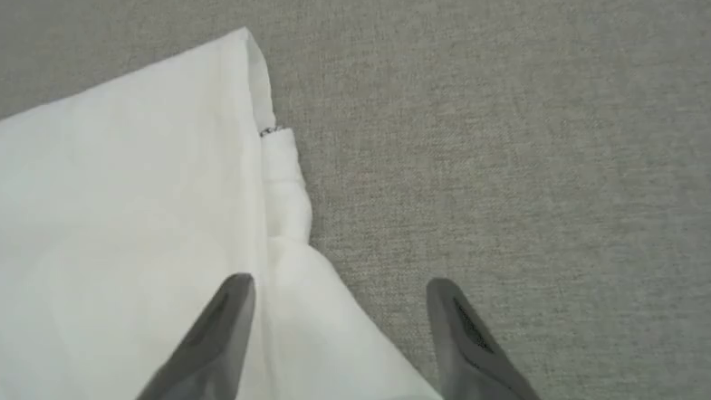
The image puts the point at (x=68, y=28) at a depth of 223 millimeters.
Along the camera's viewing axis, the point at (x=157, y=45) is 199 millimeters out.
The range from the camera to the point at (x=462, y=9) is 177 millimeters.
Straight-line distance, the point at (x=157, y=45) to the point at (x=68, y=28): 65 millimeters.
